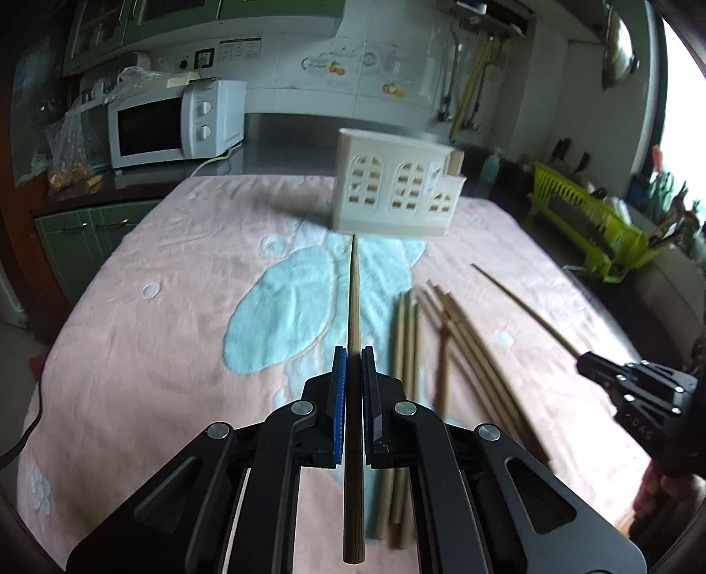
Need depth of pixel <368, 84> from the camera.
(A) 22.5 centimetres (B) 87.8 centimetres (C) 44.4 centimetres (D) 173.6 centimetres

B

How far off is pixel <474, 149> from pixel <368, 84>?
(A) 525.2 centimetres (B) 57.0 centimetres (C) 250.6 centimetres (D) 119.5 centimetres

B

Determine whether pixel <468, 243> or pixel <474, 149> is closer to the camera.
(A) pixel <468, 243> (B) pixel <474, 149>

A

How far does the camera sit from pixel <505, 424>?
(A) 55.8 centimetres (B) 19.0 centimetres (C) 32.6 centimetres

B

